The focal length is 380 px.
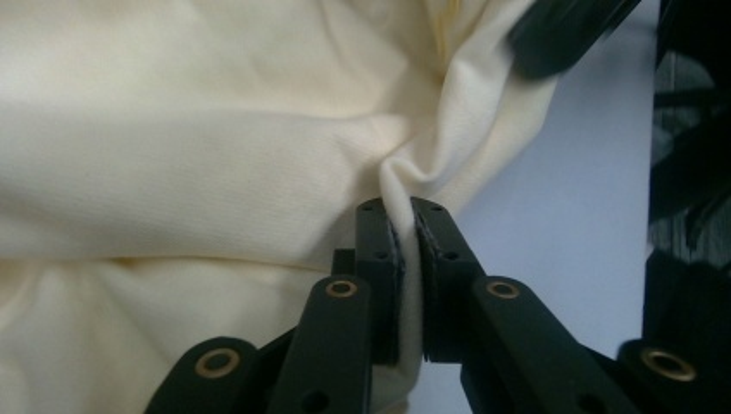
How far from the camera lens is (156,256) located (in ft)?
0.33

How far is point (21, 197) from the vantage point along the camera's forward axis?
92mm

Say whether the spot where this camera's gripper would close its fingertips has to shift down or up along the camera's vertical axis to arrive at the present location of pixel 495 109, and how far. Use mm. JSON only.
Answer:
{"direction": "up", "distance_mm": 36}

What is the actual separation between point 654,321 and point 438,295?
0.20 meters

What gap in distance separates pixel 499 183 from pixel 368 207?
0.08 metres

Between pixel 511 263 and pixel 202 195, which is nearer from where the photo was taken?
pixel 202 195

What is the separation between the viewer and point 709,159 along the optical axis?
0.35 m

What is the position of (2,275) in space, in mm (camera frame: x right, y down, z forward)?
(-92, 17, 95)

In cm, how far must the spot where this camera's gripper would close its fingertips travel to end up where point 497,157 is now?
3.8

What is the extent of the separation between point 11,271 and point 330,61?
0.391 ft

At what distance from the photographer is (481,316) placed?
61 mm

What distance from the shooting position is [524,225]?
15.5 centimetres

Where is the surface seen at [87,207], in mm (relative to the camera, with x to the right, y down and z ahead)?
(-71, 0, 94)

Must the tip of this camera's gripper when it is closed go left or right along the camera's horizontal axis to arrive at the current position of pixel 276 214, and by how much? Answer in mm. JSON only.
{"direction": "left", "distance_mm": 33}

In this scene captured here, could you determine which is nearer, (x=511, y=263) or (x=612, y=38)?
(x=511, y=263)

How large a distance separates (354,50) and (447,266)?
0.11 meters

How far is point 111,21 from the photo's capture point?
0.419 ft

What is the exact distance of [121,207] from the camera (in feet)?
0.31

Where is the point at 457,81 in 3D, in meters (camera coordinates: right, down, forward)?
(0.025, -0.034, 0.101)

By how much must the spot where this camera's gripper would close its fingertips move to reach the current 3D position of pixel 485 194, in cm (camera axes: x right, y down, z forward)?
(4.0, -1.3, 4.2)

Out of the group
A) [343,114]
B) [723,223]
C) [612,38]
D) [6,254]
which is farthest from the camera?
[723,223]

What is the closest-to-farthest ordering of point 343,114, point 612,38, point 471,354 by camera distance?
point 471,354
point 343,114
point 612,38

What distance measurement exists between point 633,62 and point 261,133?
229 millimetres

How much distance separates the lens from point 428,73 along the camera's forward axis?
0.530 feet

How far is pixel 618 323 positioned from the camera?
0.15 meters

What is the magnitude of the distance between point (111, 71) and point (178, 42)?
0.02 meters
